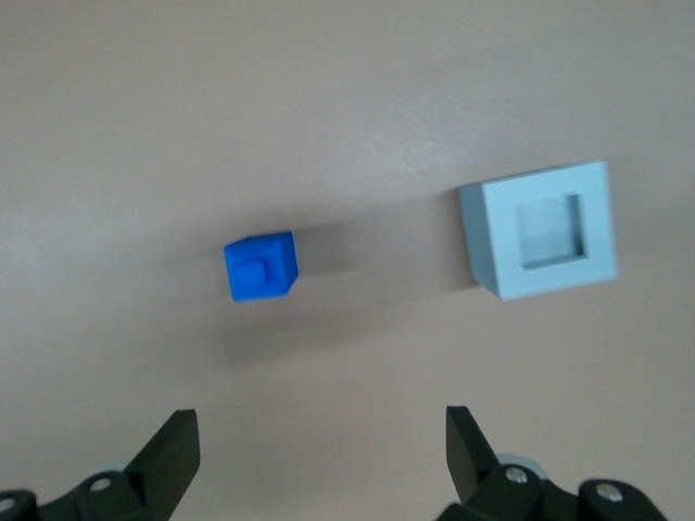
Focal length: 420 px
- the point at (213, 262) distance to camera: 408 millimeters.
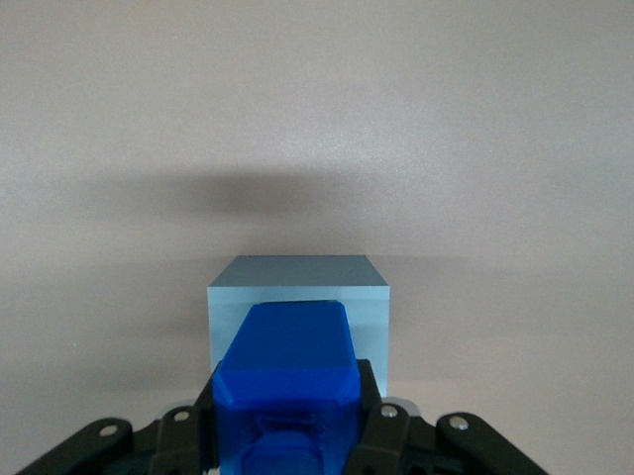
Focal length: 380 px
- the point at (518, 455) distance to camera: 85 millimeters.
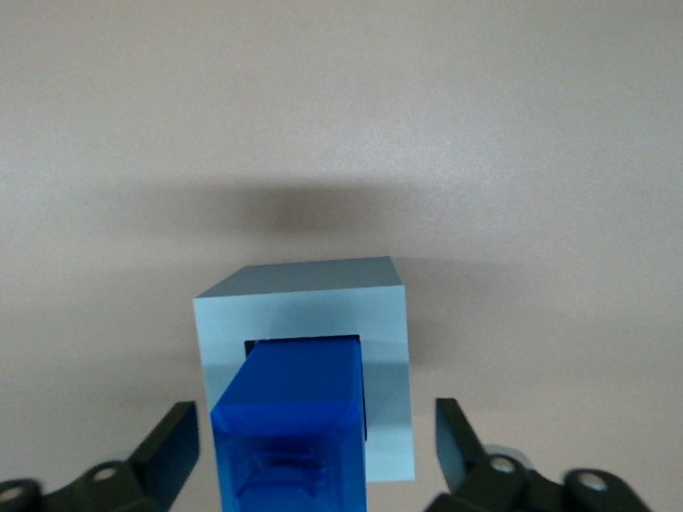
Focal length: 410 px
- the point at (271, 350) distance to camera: 167 millimeters.
